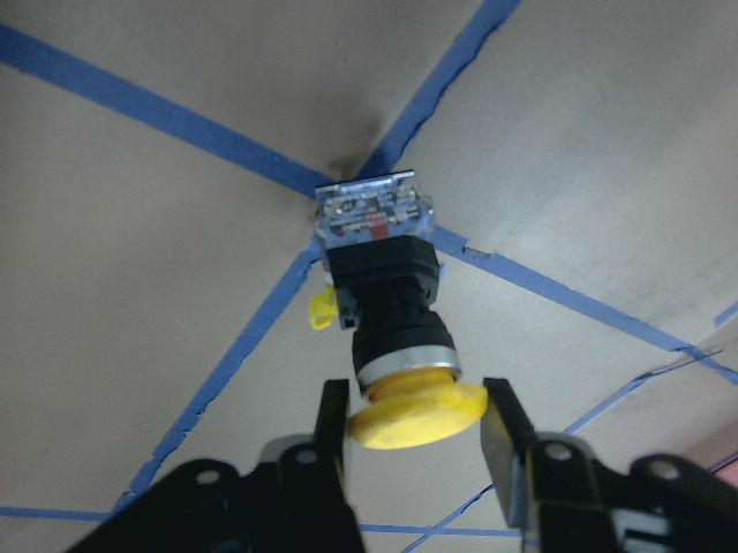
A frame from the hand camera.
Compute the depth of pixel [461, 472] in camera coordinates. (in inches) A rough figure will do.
13 inches
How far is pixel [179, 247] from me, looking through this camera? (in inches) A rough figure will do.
7 inches
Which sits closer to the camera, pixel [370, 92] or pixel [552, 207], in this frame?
pixel [370, 92]
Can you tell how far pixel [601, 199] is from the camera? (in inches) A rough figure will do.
8 inches
